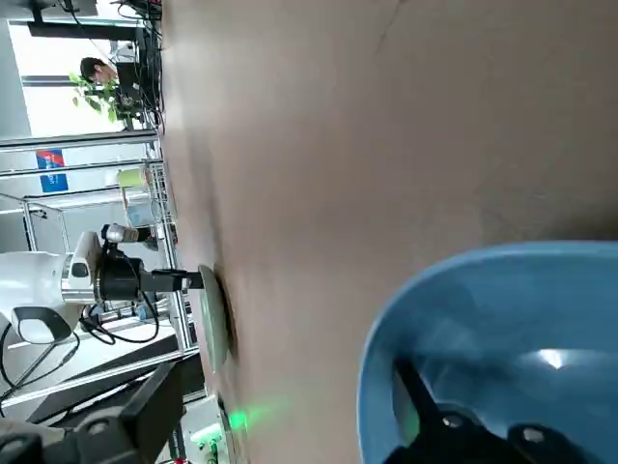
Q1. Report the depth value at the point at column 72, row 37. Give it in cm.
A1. 115.2

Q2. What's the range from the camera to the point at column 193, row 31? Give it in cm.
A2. 49.7

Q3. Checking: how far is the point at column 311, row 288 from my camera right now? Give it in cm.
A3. 25.9

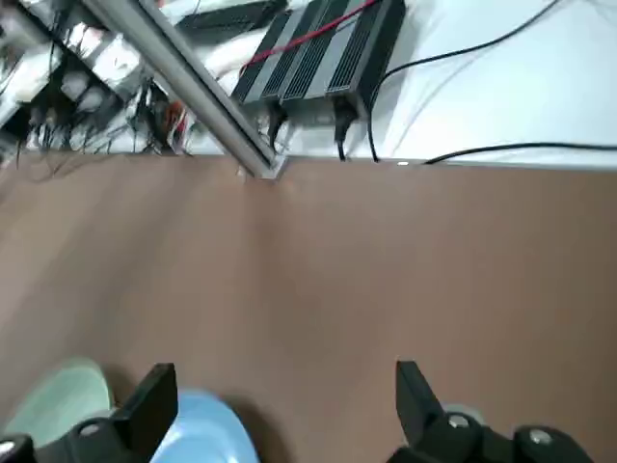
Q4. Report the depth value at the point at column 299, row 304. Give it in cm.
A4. 38.3

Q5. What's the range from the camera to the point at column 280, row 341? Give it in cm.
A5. 37.0

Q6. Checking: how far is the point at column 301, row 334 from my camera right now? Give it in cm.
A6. 36.4

